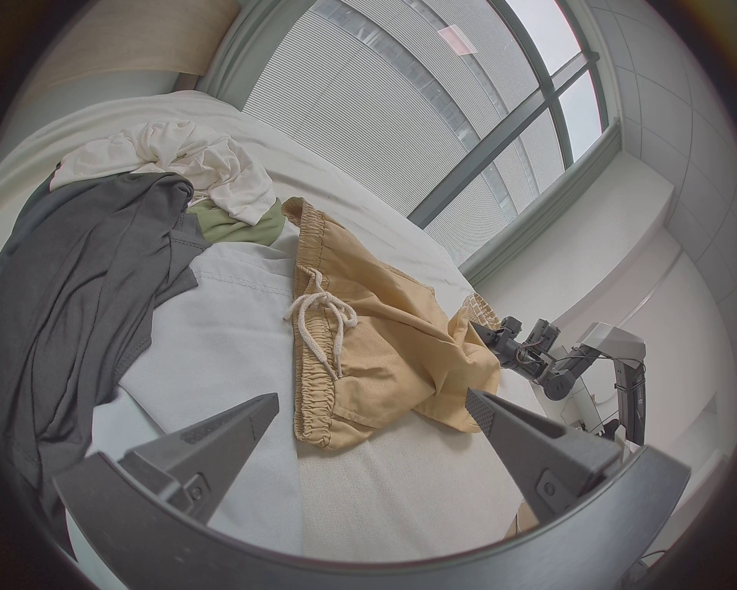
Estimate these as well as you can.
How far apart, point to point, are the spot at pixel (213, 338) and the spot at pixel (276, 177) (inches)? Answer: Around 15.9in.
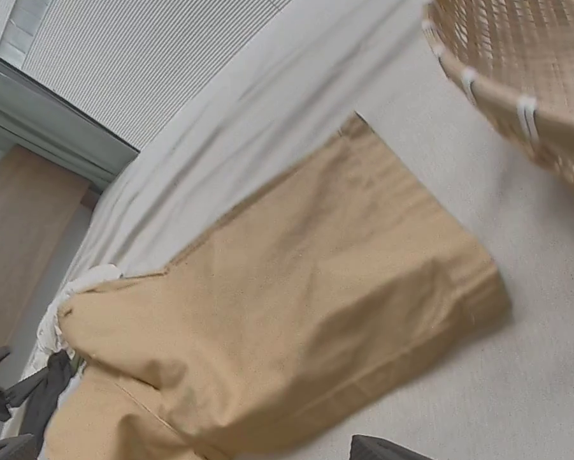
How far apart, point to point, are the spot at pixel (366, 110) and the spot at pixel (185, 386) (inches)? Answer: Around 11.6in.
